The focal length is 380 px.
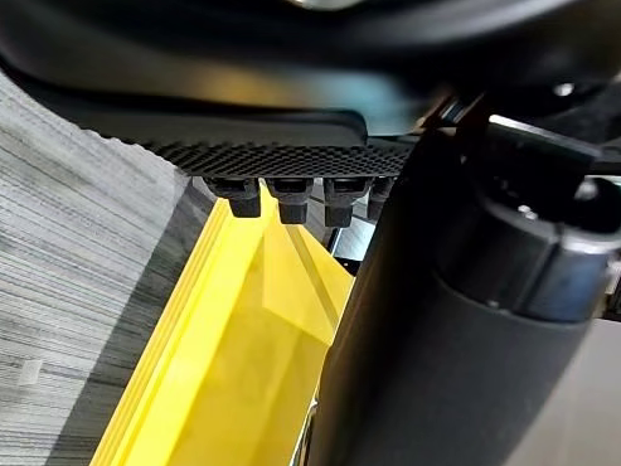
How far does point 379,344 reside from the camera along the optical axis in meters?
0.077

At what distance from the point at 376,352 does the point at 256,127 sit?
0.050 meters

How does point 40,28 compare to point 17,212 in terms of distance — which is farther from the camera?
point 17,212

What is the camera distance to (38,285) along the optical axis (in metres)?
0.615

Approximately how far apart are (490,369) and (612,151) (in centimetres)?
50.2

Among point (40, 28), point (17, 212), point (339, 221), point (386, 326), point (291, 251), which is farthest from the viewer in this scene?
point (291, 251)

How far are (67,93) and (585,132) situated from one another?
7.9 centimetres

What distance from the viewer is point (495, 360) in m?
0.068

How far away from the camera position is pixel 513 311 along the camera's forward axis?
6.2 centimetres

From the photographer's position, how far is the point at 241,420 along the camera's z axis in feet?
2.363

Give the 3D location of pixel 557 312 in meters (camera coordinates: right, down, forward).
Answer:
(0.040, 0.013, 0.061)

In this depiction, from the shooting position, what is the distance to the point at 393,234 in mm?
73

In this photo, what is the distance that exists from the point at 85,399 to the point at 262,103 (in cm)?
80.7

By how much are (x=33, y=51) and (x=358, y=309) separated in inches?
2.80

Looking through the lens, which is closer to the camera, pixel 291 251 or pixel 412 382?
pixel 412 382

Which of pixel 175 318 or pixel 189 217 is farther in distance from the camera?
pixel 189 217

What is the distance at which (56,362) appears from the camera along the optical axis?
25.49 inches

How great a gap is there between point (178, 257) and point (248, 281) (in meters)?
0.200

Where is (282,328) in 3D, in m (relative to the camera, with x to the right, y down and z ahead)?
(-0.059, 0.198, 0.785)

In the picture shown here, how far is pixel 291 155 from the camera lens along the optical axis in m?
0.093

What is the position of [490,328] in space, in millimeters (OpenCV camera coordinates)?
(31, 16, 65)

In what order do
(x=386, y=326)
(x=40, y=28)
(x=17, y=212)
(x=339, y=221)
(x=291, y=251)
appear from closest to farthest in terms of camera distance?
(x=40, y=28)
(x=386, y=326)
(x=339, y=221)
(x=17, y=212)
(x=291, y=251)

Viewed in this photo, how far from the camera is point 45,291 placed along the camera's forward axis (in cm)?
62.5
